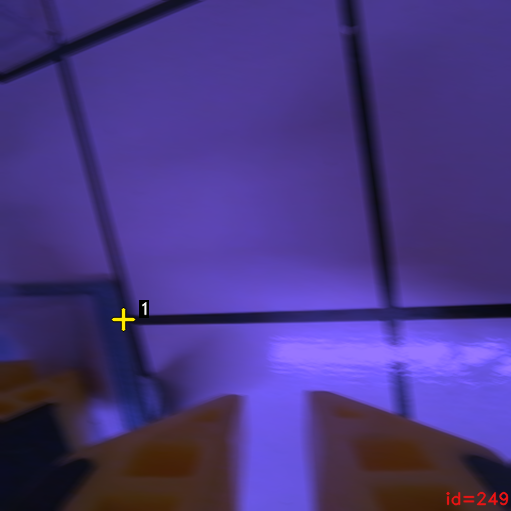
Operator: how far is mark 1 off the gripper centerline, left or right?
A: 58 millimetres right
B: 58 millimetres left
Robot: B
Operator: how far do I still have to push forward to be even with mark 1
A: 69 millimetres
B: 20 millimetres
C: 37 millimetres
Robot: A
